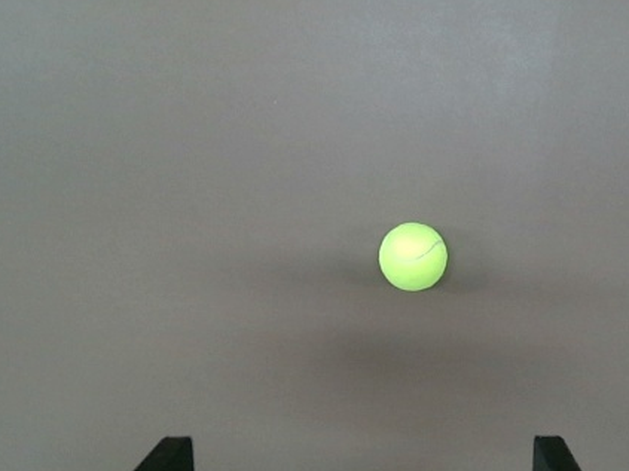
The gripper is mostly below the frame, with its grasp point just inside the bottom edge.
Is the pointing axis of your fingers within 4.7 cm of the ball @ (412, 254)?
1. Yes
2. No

1

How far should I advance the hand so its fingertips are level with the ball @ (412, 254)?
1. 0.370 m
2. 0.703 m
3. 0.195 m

1

